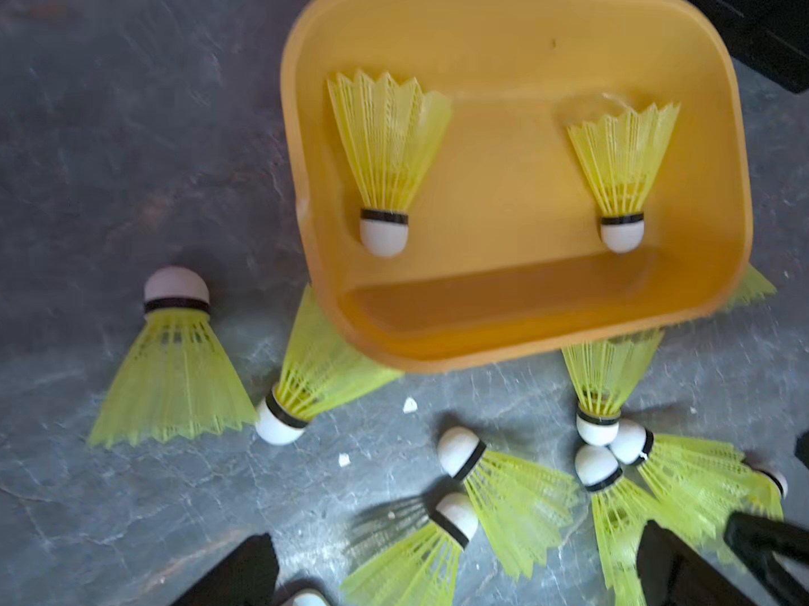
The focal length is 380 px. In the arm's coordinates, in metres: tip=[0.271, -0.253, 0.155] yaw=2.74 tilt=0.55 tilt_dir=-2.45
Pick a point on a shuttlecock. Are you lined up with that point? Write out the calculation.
Shuttlecock: at (179, 393)
Spot straight below the gripper: (395, 426)
Offset right in the image ≈ -0.099 m
Offset up in the image ≈ 0.029 m
Image right, in the arm's axes = (cos(yaw), sin(yaw)) = (cos(2.74), sin(2.74)) = (-0.920, 0.391)
Image up, in the arm's axes = (-sin(yaw), cos(yaw)) = (-0.391, -0.920)
Move = offset right × image right + offset up × image up = -0.099 × (-0.920, 0.391) + 0.029 × (-0.391, -0.920) = (0.080, -0.065) m
Target = tip + move = (0.271, -0.253) + (0.080, -0.065) = (0.351, -0.318) m
Length of the move = √(0.080² + (-0.065)²) = 0.103 m
Lined up (within 0.02 m)? 0.103 ≥ 0.02, so no
